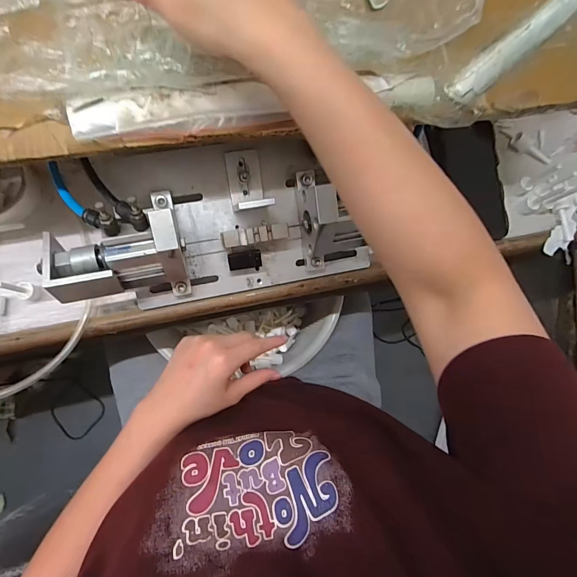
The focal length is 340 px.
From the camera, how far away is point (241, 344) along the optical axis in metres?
0.326

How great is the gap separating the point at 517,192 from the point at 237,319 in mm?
466

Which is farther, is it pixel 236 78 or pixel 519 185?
pixel 519 185

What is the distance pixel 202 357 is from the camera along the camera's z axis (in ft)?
1.012

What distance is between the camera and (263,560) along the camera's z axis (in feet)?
0.618

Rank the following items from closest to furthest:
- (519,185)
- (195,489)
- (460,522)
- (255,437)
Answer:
(460,522)
(195,489)
(255,437)
(519,185)

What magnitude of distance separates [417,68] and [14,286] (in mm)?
448

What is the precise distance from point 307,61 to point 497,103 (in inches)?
8.53

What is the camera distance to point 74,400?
999 mm

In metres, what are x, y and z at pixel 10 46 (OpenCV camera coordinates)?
(-0.219, -0.189, 0.264)

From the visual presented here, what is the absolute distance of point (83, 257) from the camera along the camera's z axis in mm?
314

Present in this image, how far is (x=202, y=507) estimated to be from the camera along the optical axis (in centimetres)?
22.2

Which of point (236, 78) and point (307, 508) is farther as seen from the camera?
point (236, 78)

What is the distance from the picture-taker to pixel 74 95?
26.8 centimetres

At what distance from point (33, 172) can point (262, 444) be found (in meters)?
0.374

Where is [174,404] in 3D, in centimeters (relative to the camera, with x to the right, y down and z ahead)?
(-10.4, 10.6, 29.7)

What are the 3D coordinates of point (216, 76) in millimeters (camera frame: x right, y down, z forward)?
(-62, -175, 293)

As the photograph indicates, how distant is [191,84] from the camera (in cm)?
28.1

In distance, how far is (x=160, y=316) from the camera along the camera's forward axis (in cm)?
38.9

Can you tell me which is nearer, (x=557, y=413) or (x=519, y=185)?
(x=557, y=413)

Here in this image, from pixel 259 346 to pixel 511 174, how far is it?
0.431m

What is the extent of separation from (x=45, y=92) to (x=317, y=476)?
0.354 meters

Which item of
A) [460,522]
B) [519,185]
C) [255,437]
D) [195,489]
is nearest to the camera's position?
[460,522]
